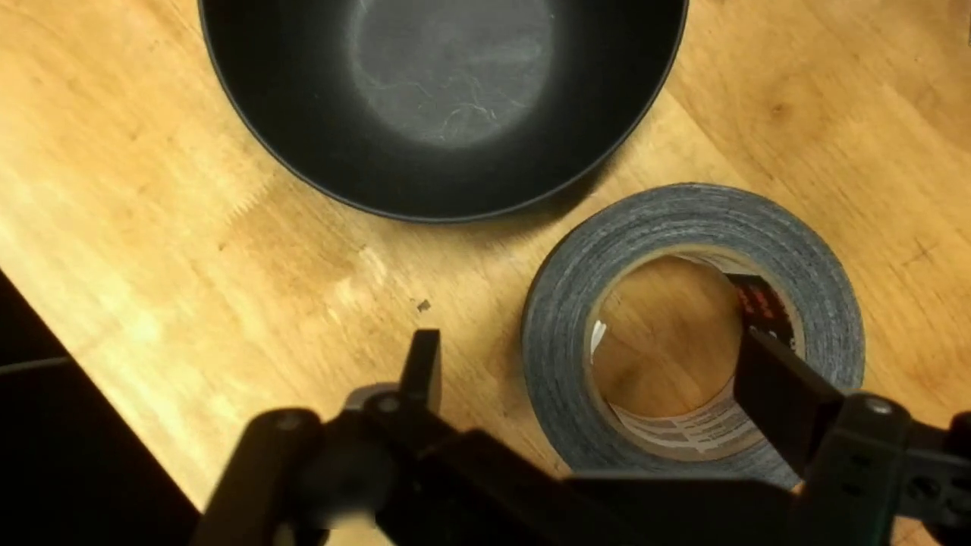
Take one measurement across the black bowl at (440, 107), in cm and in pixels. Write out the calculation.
True size ≈ 14.2 cm
Opposite edges: (237, 111), (645, 111)
Size in the image = 645 − 237 = 408 px
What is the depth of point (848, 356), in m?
0.206
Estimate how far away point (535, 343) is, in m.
0.209
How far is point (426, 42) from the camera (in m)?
0.256
